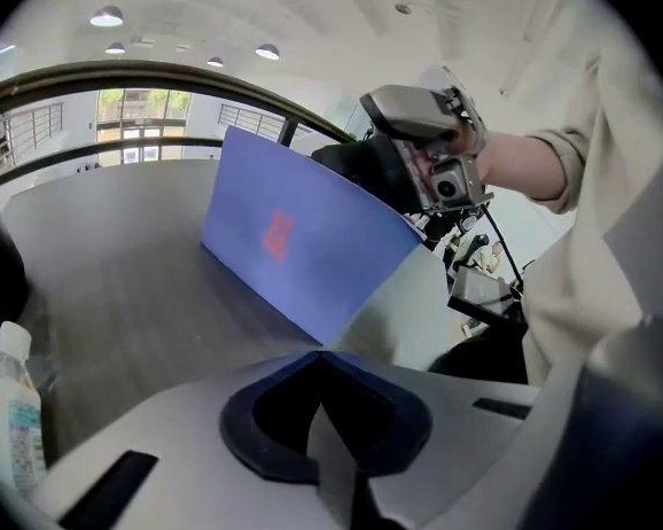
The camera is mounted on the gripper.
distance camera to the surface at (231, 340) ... 141 mm
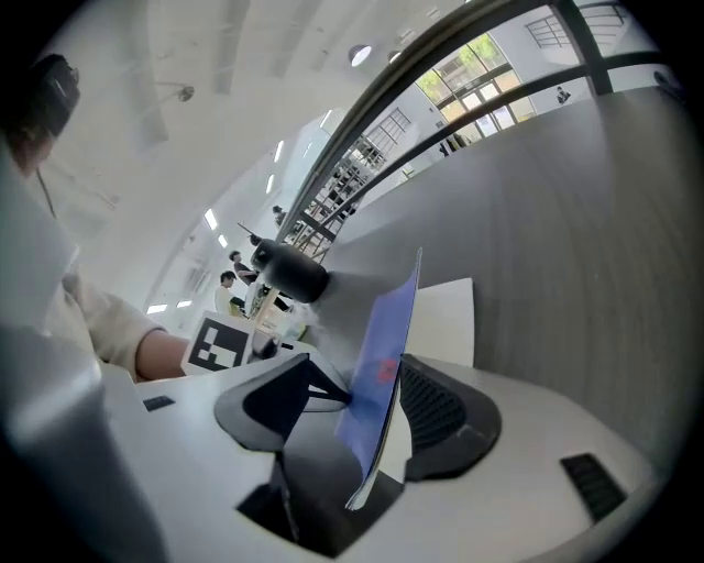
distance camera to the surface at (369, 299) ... 293 mm
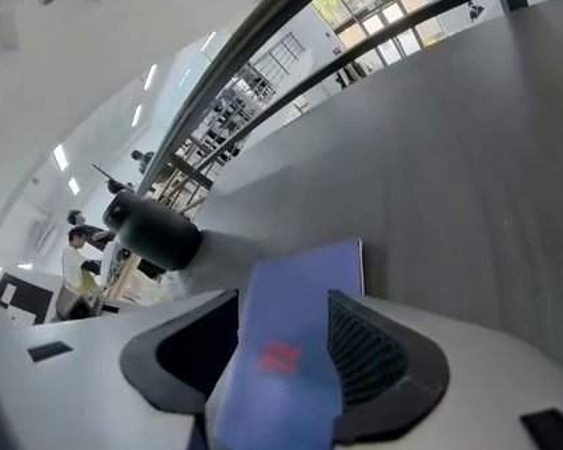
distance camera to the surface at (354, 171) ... 242 mm
